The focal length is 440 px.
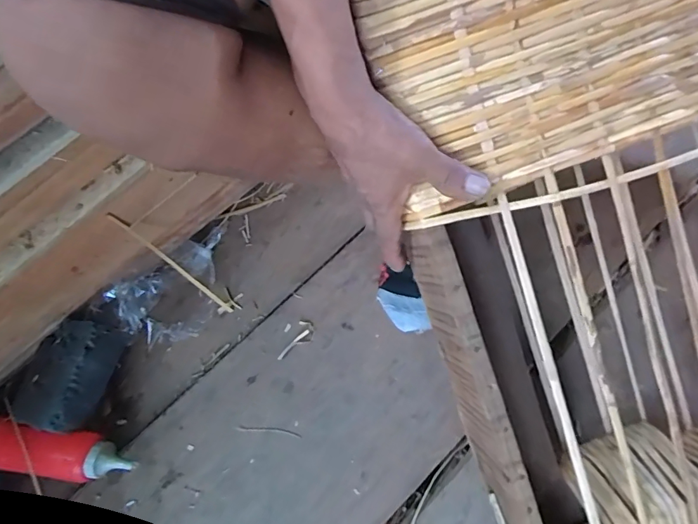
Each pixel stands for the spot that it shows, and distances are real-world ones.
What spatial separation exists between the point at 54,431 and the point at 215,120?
40.7 centimetres

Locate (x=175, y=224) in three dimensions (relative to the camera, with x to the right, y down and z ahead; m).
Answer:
(-0.211, -0.046, 0.530)

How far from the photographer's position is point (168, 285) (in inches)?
21.73

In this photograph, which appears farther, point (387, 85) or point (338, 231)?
point (338, 231)

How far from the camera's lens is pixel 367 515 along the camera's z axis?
473 mm

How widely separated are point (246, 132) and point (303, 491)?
1.267 feet

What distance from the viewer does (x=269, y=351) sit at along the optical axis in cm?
52.5

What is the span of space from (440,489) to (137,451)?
1.125 ft

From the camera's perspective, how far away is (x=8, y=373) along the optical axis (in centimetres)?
52.1

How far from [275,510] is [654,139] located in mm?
491

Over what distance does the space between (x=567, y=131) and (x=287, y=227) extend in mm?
373

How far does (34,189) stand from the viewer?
14.06 inches

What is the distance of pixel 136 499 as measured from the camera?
1.572 ft

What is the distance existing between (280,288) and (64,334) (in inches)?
9.80

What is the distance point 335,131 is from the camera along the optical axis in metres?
0.289

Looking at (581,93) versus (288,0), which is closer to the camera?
(288,0)

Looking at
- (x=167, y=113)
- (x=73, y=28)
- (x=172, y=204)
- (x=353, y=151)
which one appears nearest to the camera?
(x=73, y=28)

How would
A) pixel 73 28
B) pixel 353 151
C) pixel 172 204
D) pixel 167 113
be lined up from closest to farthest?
pixel 73 28
pixel 167 113
pixel 353 151
pixel 172 204

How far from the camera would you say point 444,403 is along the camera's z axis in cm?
50.5

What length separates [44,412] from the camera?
0.461 m

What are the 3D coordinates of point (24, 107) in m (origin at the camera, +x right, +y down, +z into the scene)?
(-0.243, -0.115, 0.324)

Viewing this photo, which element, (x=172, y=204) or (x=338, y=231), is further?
(x=338, y=231)

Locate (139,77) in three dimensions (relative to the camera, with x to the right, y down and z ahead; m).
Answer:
(-0.108, -0.095, 0.225)
